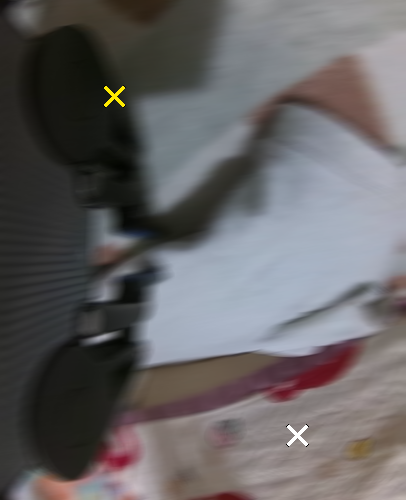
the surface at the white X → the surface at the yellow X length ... 0.455 m
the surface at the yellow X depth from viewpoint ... 0.063 m
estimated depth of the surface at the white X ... 0.279 m
